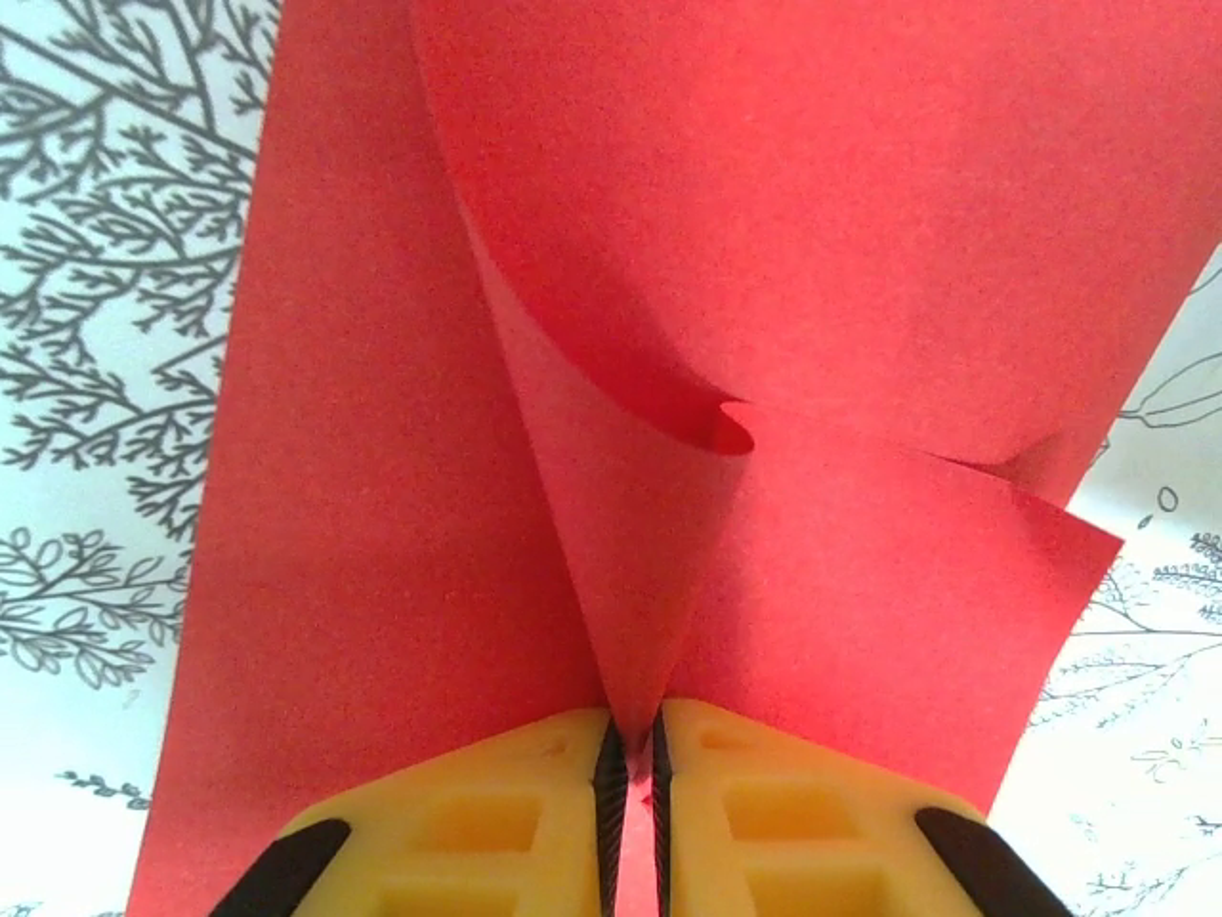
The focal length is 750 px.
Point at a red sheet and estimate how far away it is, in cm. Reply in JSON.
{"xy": [812, 285], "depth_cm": 7.3}
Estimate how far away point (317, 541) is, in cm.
7.3
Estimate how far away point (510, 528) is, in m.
0.077
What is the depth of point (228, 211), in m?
0.061
